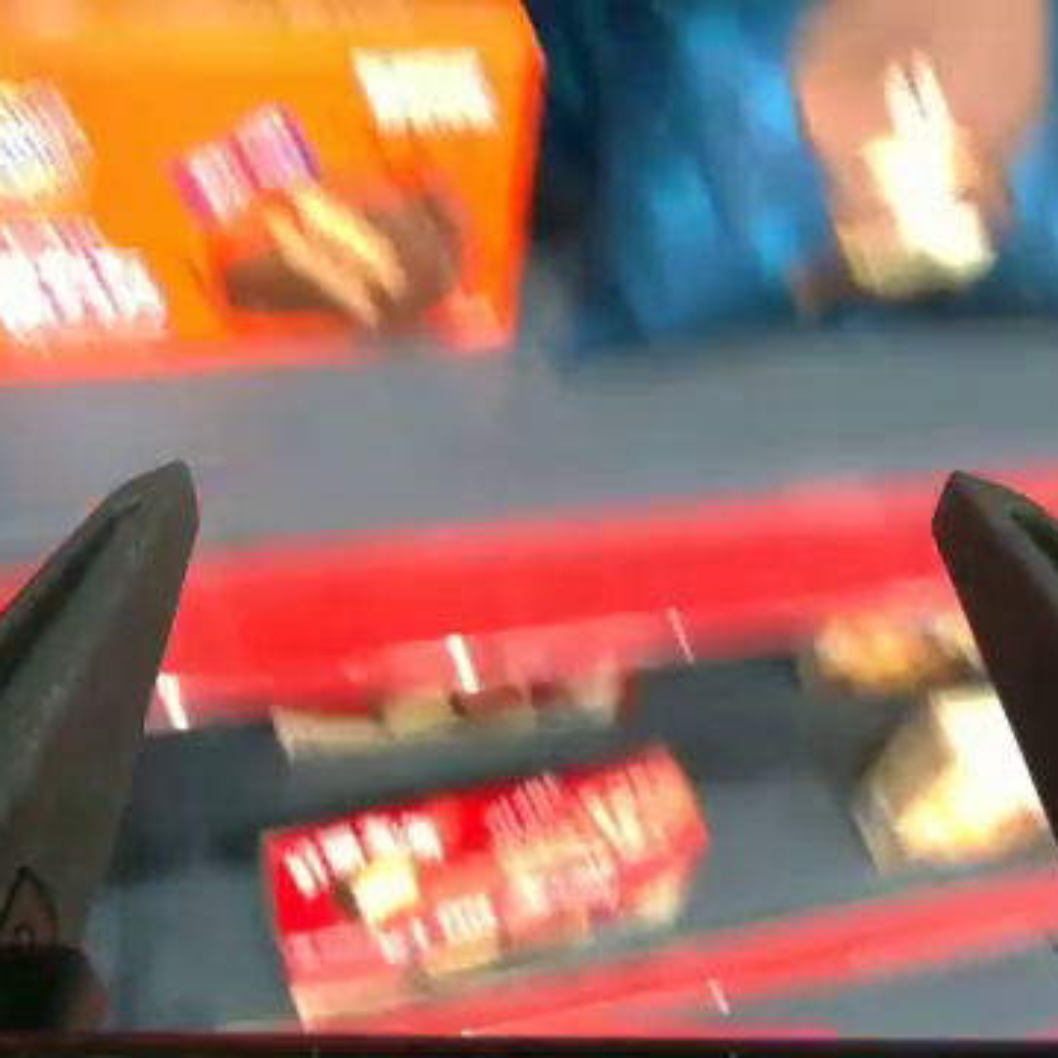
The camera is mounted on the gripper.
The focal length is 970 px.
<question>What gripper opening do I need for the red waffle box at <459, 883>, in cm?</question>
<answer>Approximately 10.3 centimeters.</answer>
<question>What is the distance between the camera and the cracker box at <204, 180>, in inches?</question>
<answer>That's 10.8 inches.</answer>
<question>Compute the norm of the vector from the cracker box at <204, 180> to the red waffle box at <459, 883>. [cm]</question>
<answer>That's roughly 38.0 centimeters.</answer>
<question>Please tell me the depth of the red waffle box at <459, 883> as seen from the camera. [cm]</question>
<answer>Depth: 51.3 centimeters.</answer>
